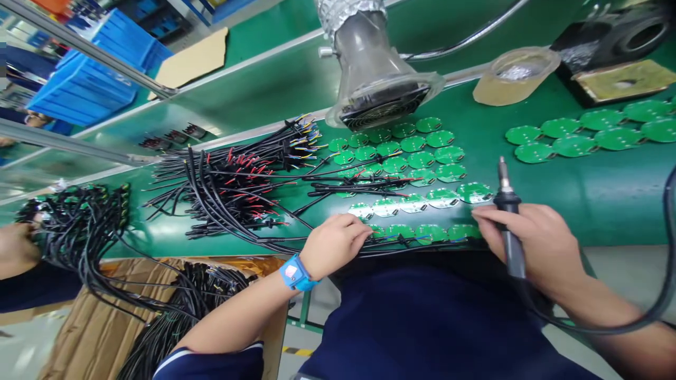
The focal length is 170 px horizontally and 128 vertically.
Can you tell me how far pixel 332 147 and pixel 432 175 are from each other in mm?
210

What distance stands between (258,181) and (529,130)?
488mm

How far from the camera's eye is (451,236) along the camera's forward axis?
245 mm

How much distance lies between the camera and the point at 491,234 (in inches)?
7.89

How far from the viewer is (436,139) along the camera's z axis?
0.30 metres

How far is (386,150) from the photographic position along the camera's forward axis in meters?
0.32

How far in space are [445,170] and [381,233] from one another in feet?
0.57

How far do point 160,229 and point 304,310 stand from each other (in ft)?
2.81

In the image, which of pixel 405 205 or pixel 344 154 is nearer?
pixel 405 205

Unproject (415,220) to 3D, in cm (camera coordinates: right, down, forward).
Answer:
(12.0, 5.7, 26.7)

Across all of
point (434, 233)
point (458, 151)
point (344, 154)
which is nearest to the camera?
point (434, 233)

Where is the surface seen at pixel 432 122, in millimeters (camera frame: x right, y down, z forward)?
(169, -175, 308)

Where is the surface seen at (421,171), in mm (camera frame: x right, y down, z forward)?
(140, -51, 287)

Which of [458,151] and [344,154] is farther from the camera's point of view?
[344,154]

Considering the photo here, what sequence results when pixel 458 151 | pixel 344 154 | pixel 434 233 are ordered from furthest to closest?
pixel 344 154, pixel 458 151, pixel 434 233

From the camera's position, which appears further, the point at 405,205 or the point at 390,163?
the point at 390,163

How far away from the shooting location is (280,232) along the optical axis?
0.36 meters

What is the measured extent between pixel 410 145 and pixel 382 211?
172 mm

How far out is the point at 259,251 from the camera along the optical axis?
50.4cm

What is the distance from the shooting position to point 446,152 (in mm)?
286

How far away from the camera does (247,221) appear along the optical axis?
34.9 cm

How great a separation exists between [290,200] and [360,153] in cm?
20.0

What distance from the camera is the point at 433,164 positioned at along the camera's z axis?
0.28 meters
